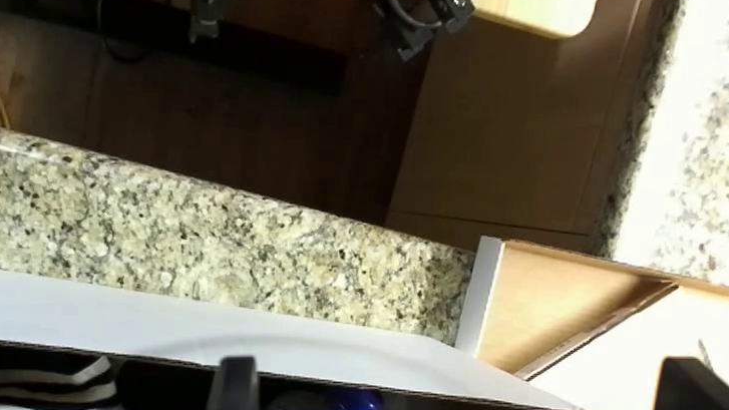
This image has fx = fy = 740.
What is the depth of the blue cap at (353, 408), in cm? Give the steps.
Physical size: about 3.1 cm
Edge pixels: (332, 408), (381, 408)
Apparent size = 381 - 332 = 49 px
Distance = focal length * physical size / apparent size = 740 * 3.1 / 49 = 46.8 cm
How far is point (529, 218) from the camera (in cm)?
86.0
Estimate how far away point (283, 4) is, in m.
1.434
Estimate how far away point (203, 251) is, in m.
0.614
